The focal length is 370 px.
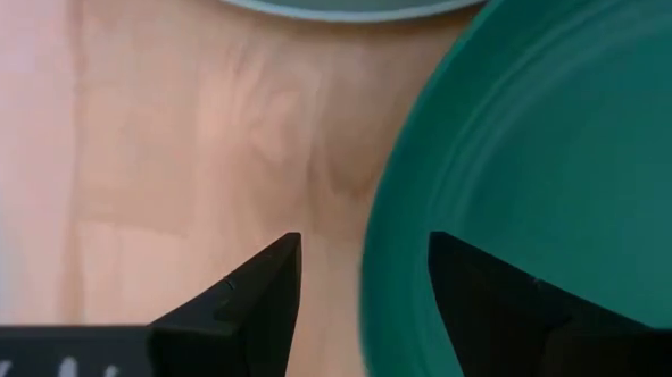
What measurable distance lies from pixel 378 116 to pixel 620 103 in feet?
0.275

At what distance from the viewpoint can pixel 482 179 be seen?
13.5cm

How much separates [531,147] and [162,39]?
0.142 meters

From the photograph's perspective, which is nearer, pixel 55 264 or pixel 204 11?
pixel 204 11

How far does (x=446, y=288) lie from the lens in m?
0.092

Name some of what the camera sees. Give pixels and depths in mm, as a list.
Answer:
- large dark green plate (554, 152): 133 mm

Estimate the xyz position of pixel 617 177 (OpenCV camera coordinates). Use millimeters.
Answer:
(102, -4, 134)

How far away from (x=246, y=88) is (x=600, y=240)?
14.6cm

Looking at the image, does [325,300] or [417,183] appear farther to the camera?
[325,300]

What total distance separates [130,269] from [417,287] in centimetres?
12.1

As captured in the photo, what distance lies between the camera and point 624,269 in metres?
0.141

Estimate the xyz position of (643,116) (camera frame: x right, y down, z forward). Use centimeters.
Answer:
(10.7, -2.5, 12.9)

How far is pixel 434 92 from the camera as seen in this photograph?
11.7cm

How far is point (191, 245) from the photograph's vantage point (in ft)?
0.503

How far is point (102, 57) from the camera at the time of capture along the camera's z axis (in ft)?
0.459

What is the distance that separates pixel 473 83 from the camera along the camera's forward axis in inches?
4.72

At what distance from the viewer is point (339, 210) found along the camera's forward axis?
146mm

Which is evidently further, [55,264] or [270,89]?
[55,264]
